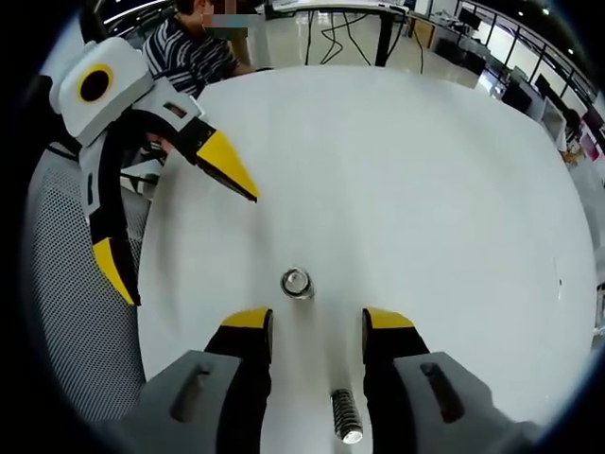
### How far would I have to move to get from pixel 382,218 to pixel 163,98 in a straight line in cm? Tell me briefly.
Measured point to point, pixel 382,218 and pixel 163,98 are 20.6 cm apart.

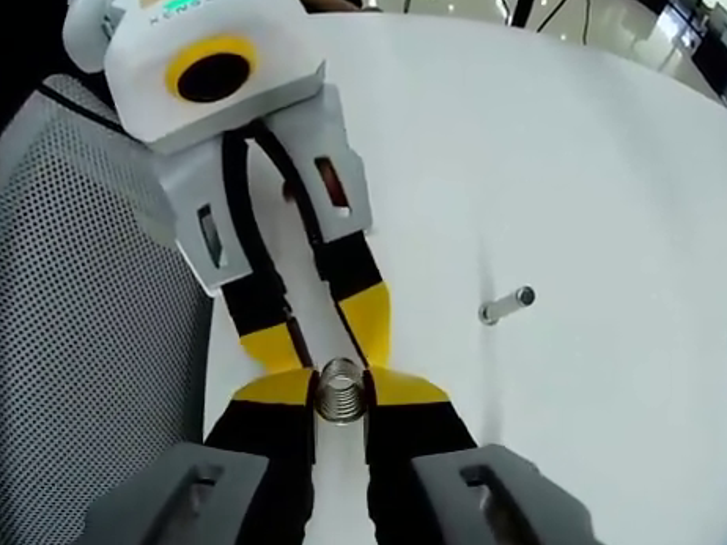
### How far would I have to move to get from pixel 457,122 to pixel 578,375 in a straight line in cm? Tell me briefly.
Measured point to point, pixel 457,122 and pixel 578,375 are 24.4 cm apart.

